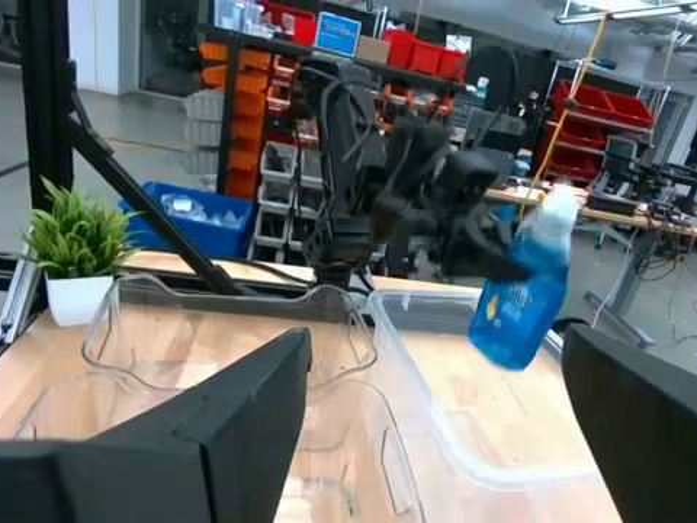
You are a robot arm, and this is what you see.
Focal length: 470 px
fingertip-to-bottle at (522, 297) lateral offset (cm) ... right 11.1
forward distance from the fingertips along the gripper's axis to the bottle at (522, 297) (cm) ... 28.7
